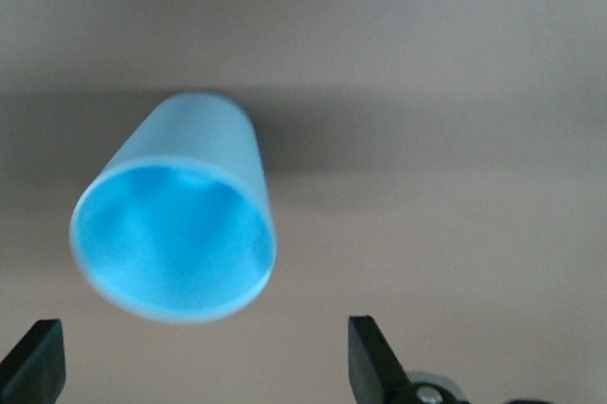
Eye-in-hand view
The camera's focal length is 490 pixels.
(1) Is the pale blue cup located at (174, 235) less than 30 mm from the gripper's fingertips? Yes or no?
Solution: No
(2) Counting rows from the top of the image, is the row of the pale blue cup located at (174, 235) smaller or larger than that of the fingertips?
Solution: Smaller
